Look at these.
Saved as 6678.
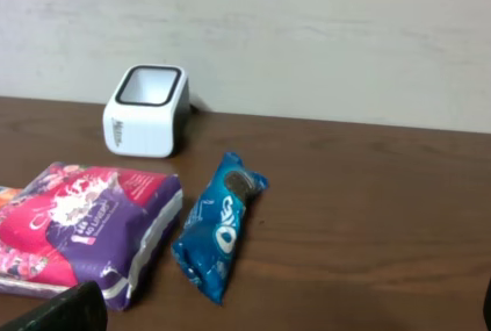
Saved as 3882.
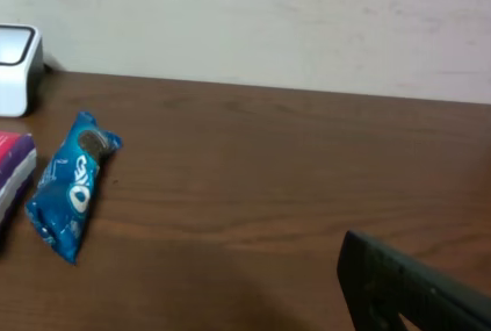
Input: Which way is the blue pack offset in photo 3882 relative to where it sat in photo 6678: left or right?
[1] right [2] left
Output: 2
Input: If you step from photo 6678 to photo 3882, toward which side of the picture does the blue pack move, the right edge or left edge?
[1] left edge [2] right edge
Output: 1
